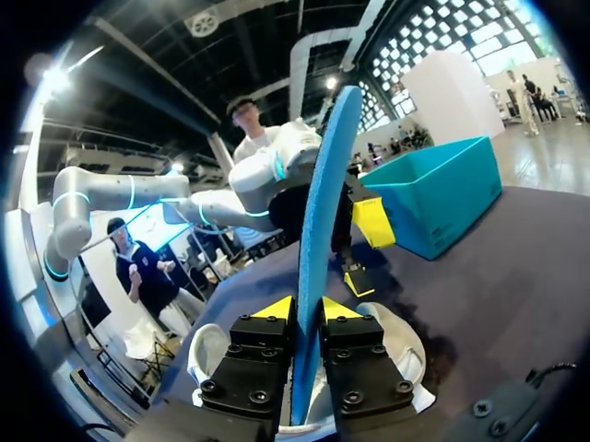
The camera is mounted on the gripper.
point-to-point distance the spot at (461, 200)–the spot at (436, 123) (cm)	606
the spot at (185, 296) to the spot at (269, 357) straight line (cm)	186
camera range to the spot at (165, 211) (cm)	50
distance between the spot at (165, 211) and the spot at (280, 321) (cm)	62
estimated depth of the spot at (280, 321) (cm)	8
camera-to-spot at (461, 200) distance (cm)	26
